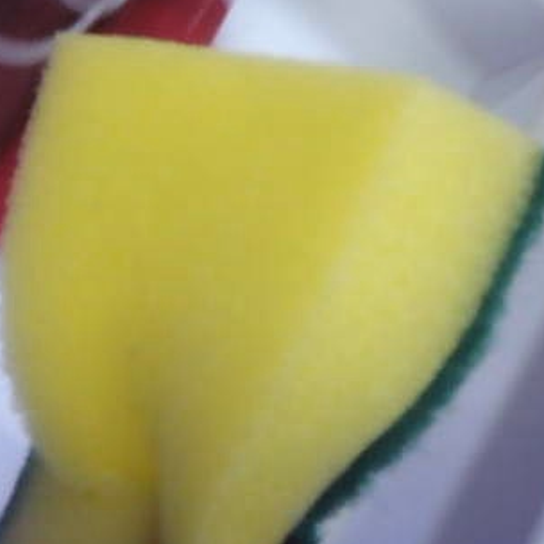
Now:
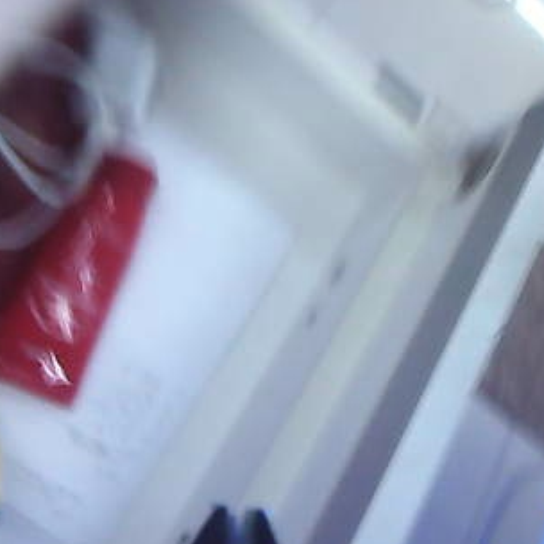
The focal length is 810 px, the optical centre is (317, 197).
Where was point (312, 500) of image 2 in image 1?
[433, 467]
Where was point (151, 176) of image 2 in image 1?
[220, 1]
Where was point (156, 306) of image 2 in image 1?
hidden
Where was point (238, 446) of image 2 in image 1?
hidden
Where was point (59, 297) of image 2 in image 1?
hidden
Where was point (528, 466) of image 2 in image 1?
out of view
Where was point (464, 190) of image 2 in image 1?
out of view
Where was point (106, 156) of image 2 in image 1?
out of view
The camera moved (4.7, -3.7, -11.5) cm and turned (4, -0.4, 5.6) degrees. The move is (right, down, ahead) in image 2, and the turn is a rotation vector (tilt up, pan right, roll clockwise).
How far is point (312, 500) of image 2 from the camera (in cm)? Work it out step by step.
In image 1: (433, 467)
Lens distortion: small
Corrected for the turn = (433, 467) rotated by (-4, 0.4, -5.6) degrees = (471, 518)
Shift in x = 471 - 312 = 159 px
Pixels from centre = 471 - 317 = 154 px
Depth = (focal length * move right - pixels from centre * move ahead) / shift = (810 * 4.7 - 154 * (-11.5)) / 159 = (3807 - (-1771)) / 159 = 5578 / 159 = 35.1 cm
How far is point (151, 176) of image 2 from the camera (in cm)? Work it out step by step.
In image 1: (220, 1)
Lens distortion: small
Corrected for the turn = (220, 1) rotated by (-4, 0.4, -5.6) degrees = (211, 70)
Shift in y = 70 - 176 = -106 px
Pixels from centre = 70 - 197 = -127 px
Depth = (focal length * move down - pixels from centre * move ahead) / shift = (810 * (-3.7) - (-127) * (-11.5)) / (-106) = (-2997 - 1460.5) / (-106) = -4457.5 / (-106) = 42.1 cm
